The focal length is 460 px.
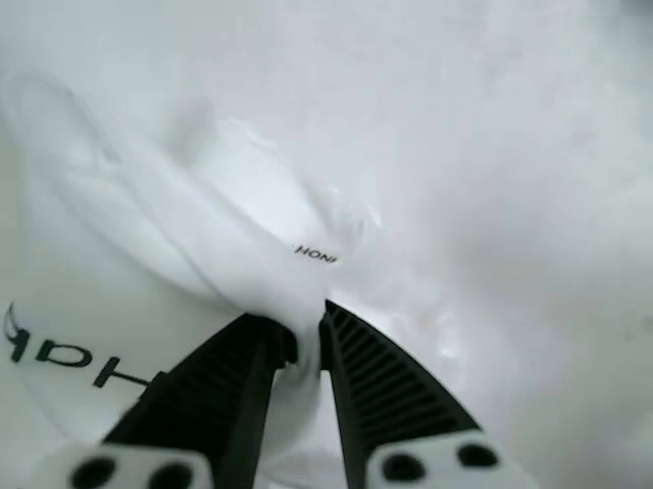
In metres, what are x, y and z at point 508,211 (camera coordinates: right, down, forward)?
(0.062, -0.011, 0.157)

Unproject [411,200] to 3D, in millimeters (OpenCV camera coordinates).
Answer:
(29, -15, 156)

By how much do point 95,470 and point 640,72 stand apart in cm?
17.6

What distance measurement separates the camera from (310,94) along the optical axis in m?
0.143

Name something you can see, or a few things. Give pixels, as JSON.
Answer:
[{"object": "white shirt", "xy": [194, 224]}]

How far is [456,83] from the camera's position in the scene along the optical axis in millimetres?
142

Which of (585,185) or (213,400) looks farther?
(585,185)

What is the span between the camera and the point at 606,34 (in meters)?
0.136

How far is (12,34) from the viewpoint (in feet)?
0.451

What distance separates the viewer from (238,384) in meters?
0.112

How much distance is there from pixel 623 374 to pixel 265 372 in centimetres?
14.7

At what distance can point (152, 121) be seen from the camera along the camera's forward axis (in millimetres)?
147

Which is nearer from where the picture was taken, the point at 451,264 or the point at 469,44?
the point at 469,44

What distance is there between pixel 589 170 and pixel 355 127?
78mm

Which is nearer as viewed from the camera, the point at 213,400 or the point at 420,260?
the point at 213,400

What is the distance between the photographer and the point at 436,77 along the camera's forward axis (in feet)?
0.464

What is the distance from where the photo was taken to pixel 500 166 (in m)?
0.151

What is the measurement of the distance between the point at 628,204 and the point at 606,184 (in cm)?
1.1
